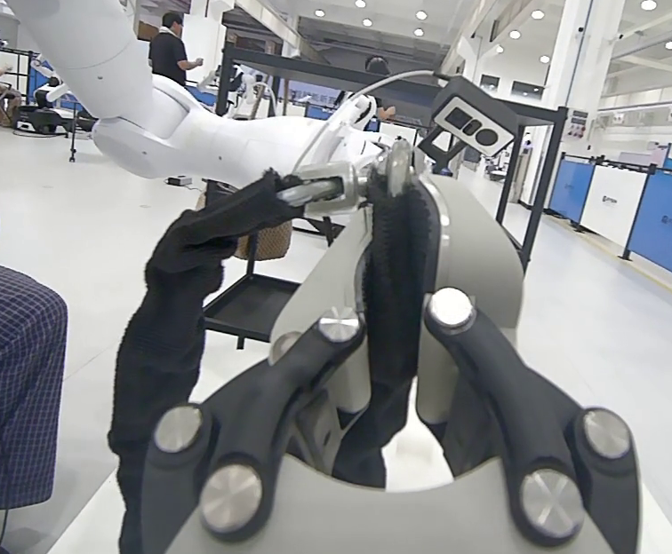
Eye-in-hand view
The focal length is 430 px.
Of the two, the surface at <530, 325> and the surface at <93, 289>, the farther is the surface at <530, 325>.
Comparing the surface at <660, 257> with the surface at <168, 507>, the nearer to the camera is the surface at <168, 507>.
Looking through the camera, the surface at <469, 377> is about 0.08 m away.
The surface at <466, 459> has a depth from the camera of 0.09 m.
The surface at <168, 507> and the surface at <660, 257> are 4.85 m apart.
The surface at <630, 66> lies at roughly 5.32 m from the camera.
Between the surface at <469, 377> and the surface at <530, 325>, the distance is 2.48 m.
